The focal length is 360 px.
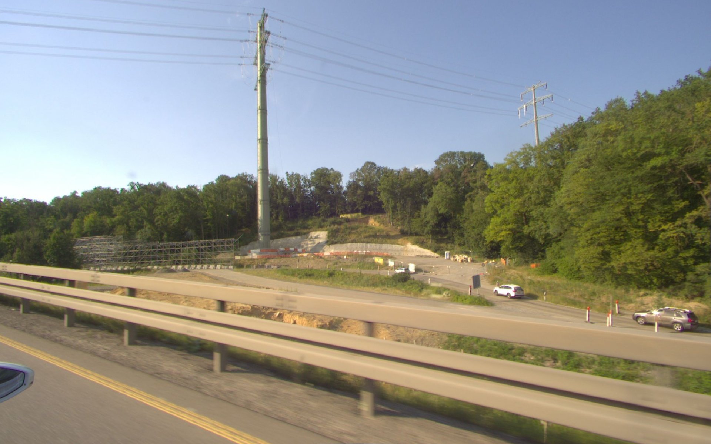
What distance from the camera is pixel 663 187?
1763 inches

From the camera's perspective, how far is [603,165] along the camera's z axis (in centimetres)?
4572

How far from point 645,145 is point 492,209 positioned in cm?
3962

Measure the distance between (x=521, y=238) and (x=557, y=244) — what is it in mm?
21578

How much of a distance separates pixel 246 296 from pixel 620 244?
4674 centimetres

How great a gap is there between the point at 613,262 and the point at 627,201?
271 inches

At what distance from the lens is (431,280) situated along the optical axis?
231 feet

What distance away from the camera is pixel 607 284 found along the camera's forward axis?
47330 millimetres

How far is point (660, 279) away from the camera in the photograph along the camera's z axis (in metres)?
41.9

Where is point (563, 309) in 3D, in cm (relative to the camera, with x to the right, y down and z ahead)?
(2362, 880, 4143)

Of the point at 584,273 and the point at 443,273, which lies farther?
the point at 443,273

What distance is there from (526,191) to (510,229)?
40.7 feet

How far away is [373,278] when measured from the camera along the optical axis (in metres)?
78.8

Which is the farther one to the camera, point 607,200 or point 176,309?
point 607,200

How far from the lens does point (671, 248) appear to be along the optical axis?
39.6m

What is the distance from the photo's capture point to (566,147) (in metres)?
63.8

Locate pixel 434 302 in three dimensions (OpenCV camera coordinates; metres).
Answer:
(9.88, 8.96, 45.96)

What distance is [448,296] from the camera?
168 feet

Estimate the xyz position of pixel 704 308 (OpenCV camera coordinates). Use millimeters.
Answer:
(34115, 7495, 35601)

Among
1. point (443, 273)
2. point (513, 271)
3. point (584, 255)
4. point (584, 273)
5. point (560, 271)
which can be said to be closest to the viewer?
point (584, 255)

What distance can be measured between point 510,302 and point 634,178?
19.1 meters

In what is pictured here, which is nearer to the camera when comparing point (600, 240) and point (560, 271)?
point (600, 240)

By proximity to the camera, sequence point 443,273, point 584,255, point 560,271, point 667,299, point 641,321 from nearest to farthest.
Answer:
point 641,321
point 667,299
point 584,255
point 560,271
point 443,273
